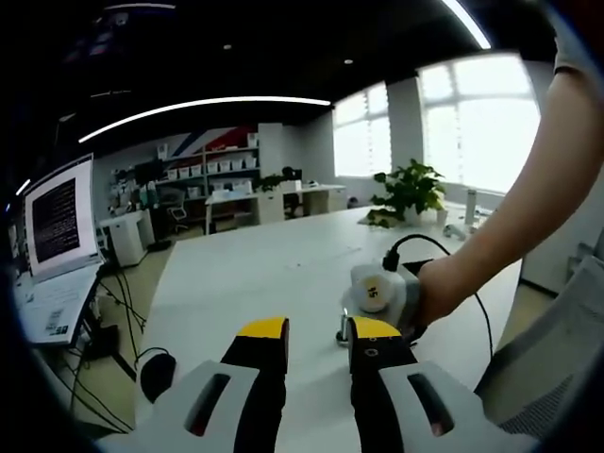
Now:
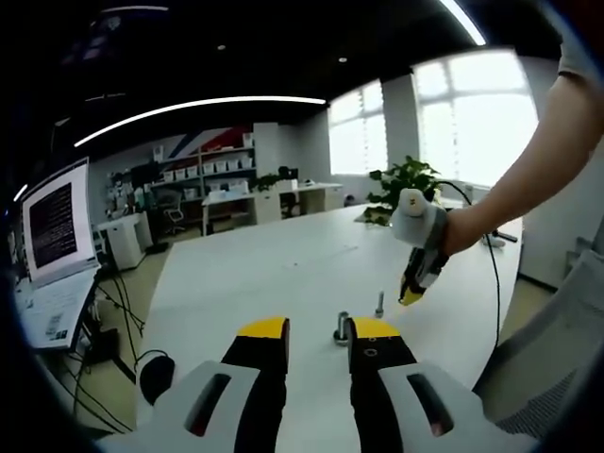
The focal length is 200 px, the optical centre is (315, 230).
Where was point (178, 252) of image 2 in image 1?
[181, 250]
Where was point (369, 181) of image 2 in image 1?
[373, 183]
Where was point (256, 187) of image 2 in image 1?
[260, 187]
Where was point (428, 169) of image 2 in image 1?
[432, 172]
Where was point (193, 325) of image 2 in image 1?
[195, 323]
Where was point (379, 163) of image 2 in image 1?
[384, 166]
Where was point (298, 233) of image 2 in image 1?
[302, 234]
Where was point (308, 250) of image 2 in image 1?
[311, 251]
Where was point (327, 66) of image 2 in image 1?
[329, 67]
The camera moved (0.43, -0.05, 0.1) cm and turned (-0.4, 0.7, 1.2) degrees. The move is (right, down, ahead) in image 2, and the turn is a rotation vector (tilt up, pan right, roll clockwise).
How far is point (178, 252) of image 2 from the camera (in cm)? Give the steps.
In image 1: (181, 250)
Lens distortion: too large to triangulate
Estimated depth: about 79.9 cm
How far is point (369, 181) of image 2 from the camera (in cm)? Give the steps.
In image 1: (373, 183)
Lens distortion: small
Without the rotation = (373, 183) rotated by (0.4, -0.7, -1.2) degrees = (369, 181)
Parallax in x = 369 - 369 = 0 px, too small to triangulate
Estimated depth: about 366.9 cm
